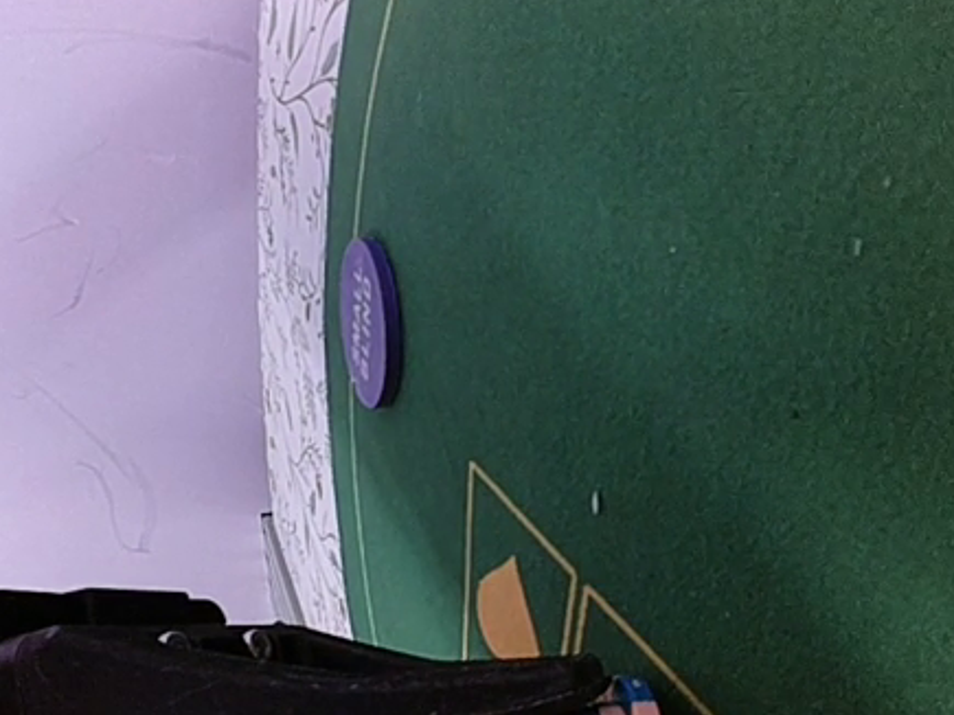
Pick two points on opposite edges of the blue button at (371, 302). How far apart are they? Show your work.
True size ≈ 4.6 cm
Opposite edges: (371, 237), (371, 409)
Size in the image = 409 − 237 = 172 px
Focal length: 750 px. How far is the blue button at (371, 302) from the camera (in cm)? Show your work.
Depth = focal length × true size / size in the image = 750 × 4.6 / 172 = 20.1 cm
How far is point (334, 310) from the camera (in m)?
0.24
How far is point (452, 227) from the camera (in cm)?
14.3
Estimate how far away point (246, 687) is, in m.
0.09
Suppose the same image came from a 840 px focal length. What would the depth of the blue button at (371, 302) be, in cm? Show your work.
Depth = focal length × true size / size in the image = 840 × 4.6 / 172 = 22.5 cm
